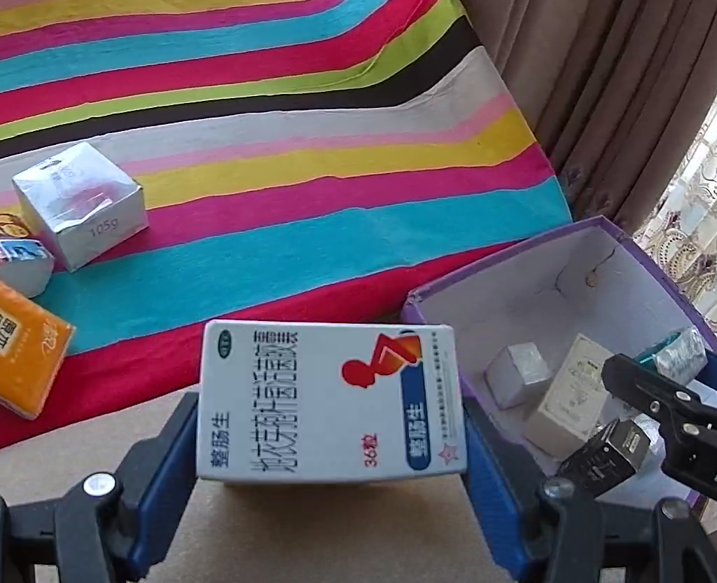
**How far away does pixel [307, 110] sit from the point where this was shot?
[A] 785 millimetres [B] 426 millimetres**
[B] 426 millimetres

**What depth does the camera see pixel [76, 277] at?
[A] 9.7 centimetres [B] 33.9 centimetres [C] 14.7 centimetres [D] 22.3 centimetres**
[D] 22.3 centimetres

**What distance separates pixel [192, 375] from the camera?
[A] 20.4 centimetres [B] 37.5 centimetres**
[A] 20.4 centimetres

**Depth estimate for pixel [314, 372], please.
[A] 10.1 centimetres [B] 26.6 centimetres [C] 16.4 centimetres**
[A] 10.1 centimetres

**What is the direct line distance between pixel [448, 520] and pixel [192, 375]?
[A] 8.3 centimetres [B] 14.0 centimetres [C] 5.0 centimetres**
[B] 14.0 centimetres

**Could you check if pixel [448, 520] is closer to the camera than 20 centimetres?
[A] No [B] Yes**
[B] Yes

